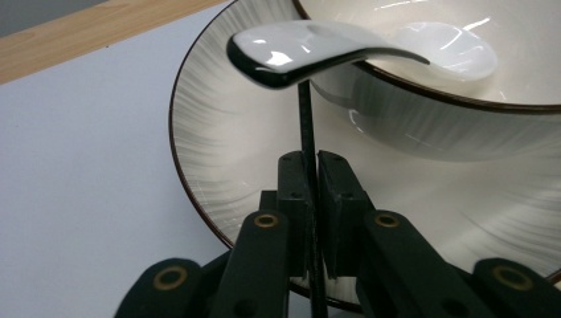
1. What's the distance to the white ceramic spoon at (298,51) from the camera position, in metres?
That's 0.06m.
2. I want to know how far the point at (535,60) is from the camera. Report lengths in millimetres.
The camera is 113mm from the point at (535,60).
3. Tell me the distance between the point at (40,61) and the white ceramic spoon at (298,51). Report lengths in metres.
~0.27m
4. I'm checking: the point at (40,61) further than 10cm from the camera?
yes
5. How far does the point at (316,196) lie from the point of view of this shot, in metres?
It's 0.09m away.
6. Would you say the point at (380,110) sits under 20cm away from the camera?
yes
